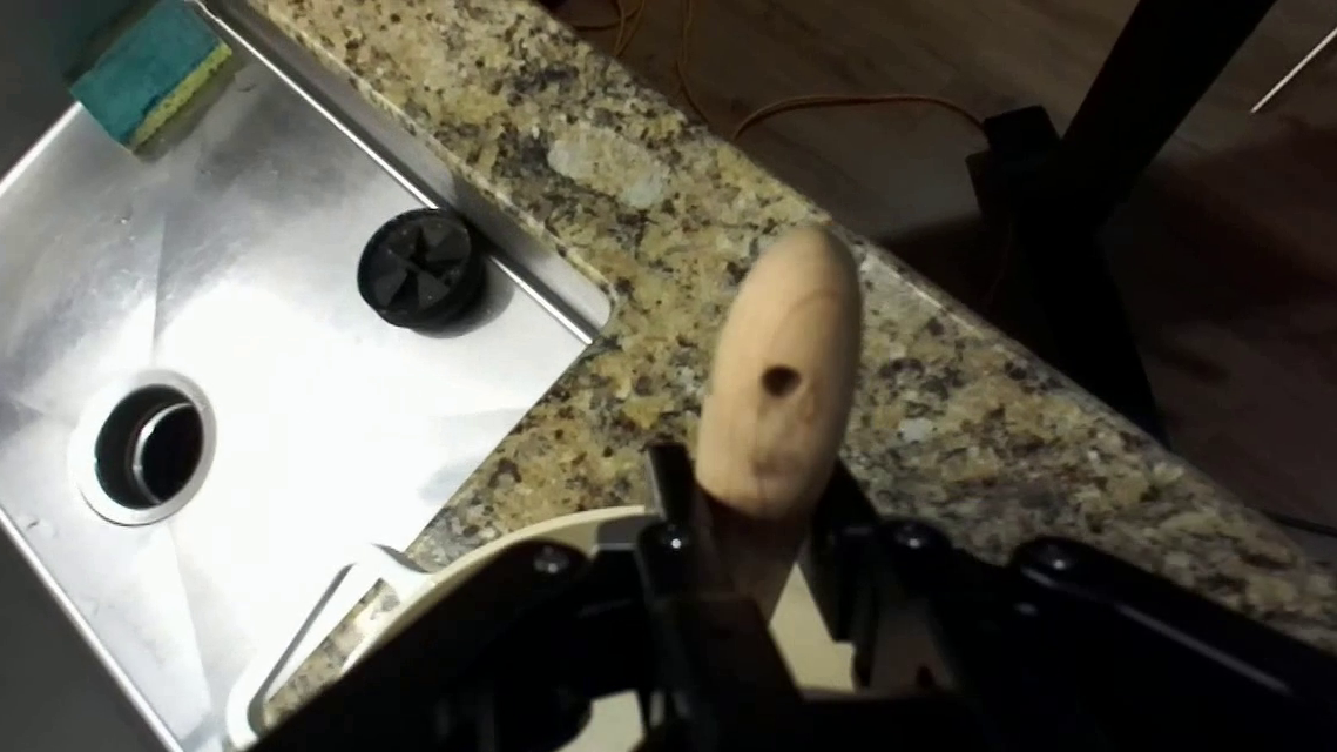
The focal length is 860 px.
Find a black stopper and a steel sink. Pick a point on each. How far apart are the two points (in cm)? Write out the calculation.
Black stopper: pixel (420, 268), depth ≈ 56.7 cm
Steel sink: pixel (305, 435), depth ≈ 59.3 cm
Offset in the image plane ≈ 13.9 cm
Depth offset = 59.3 - 56.7 = 2.6 cm
Straight-line distance = √(offset in the image plane² + depth offset²) = √(13.9² + 2.6²) = 14.1 cm
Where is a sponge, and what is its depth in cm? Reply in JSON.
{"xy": [143, 72], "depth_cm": 65.2}
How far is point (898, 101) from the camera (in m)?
1.260
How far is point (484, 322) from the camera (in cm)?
57.9
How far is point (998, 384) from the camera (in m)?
0.347
